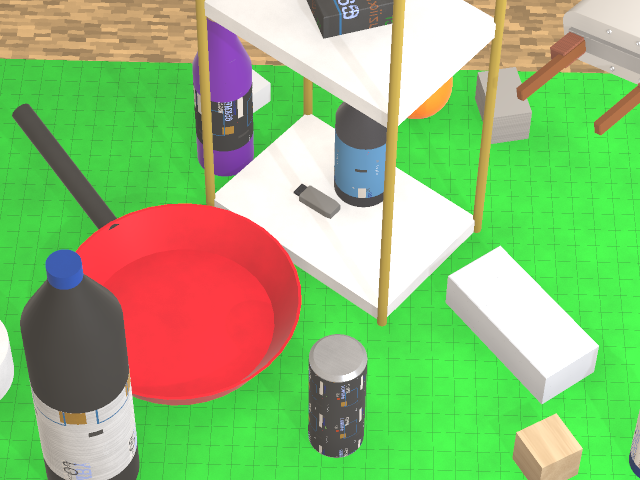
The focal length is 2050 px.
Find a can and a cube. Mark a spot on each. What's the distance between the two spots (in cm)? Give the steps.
Can: at (337, 395), depth ~ 185.5 cm
Cube: at (547, 450), depth ~ 189.6 cm
Offset in the image plane ~ 20.2 cm
Depth offset = 189.6 - 185.5 = 4.1 cm
Distance = sqrt(offset in the image plane**2 + depth offset**2) = sqrt(20.2**2 + 4.1**2) = 20.6 cm
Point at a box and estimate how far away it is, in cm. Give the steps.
Location: (521, 324)
Edges: (466, 265), (576, 382)
Apparent span = sqrt((576 - 466)**2 + (382 - 265)**2) = 161 px
Physical span ~ 15.9 cm
Distance = focal length * physical span / apparent span = 2050 * 15.9 / 161 = 202.5 cm
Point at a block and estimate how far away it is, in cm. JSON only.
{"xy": [507, 106], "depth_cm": 216.7}
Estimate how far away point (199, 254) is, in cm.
208.8
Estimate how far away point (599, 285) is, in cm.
207.3
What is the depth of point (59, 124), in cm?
220.2
